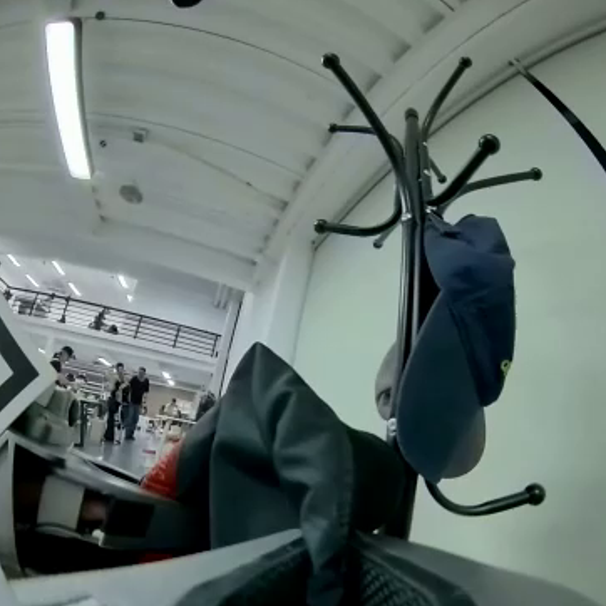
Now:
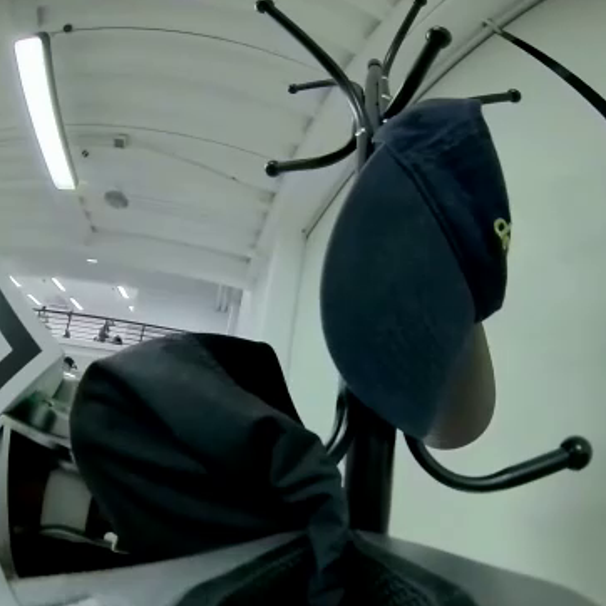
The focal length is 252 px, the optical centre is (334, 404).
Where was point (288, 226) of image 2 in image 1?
[299, 237]
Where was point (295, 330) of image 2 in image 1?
[299, 337]
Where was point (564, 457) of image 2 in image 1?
[526, 497]
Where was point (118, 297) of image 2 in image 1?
[117, 285]
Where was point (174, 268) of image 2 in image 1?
[180, 265]
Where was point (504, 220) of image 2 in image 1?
[508, 360]
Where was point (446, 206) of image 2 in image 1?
[474, 350]
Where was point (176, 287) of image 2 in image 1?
[177, 281]
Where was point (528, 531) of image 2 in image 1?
[504, 544]
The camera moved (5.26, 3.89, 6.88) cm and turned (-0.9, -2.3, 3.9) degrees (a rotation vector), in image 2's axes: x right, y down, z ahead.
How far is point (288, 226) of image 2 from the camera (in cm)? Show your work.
In image 1: (299, 237)
Lens distortion: too large to triangulate
Depth ≈ 175.7 cm
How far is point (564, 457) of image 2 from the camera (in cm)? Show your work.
In image 1: (526, 497)
Lens distortion: too large to triangulate
Depth ≈ 11.9 cm
